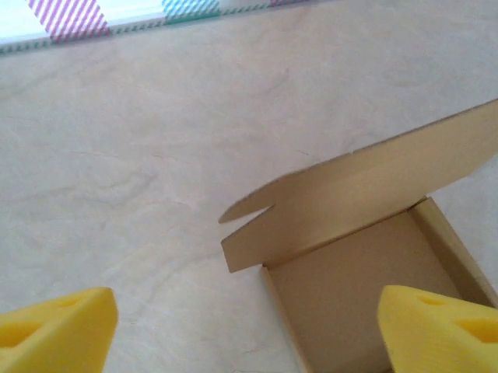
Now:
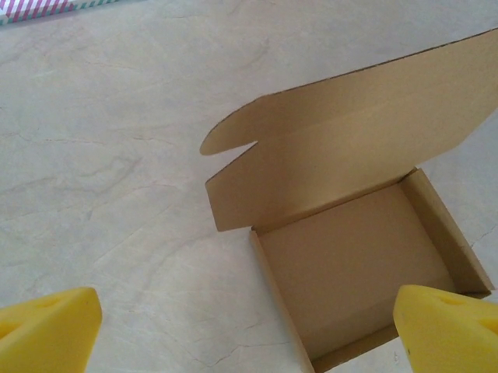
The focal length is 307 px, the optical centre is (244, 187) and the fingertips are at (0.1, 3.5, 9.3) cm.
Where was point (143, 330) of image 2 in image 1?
[143, 344]
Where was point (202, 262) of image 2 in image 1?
[207, 281]
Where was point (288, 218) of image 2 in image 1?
[298, 252]
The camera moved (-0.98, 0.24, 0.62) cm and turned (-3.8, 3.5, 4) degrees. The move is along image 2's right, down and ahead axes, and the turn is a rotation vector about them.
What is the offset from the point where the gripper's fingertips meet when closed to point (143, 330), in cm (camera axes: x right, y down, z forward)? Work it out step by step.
In image 1: (143, 344)
Lens distortion: small
Without the rotation = (143, 344) rotated by (3.8, -3.5, -4) degrees = (136, 329)
Parallax in x = 136 - 143 = -7 px, too small to triangulate
Depth: about 30.7 cm
Right of the camera: about -10.2 cm
Down from the camera: about 14.5 cm
Offset = (right, down, depth) - fingertips = (-10.2, 14.5, 30.7) - (0.1, 3.5, 9.3) = (-10.3, 11.0, 21.4) cm
Between the fingers? no
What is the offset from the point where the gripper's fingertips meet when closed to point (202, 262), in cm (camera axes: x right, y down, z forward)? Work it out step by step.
In image 1: (207, 281)
Lens distortion: small
Without the rotation = (207, 281) rotated by (3.8, -3.5, -4) degrees = (195, 263)
Parallax in x = 195 - 202 = -7 px, too small to triangulate
Depth: about 33.1 cm
Right of the camera = (x - centre x) * depth / focal length = (202 - 244) * 33.1 / 307 = -4.5 cm
Down from the camera = (y - centre y) * depth / focal length = (262 - 187) * 33.1 / 307 = 8.1 cm
Offset = (right, down, depth) - fingertips = (-4.5, 8.1, 33.1) - (0.1, 3.5, 9.3) = (-4.6, 4.6, 23.8) cm
Between the fingers? no
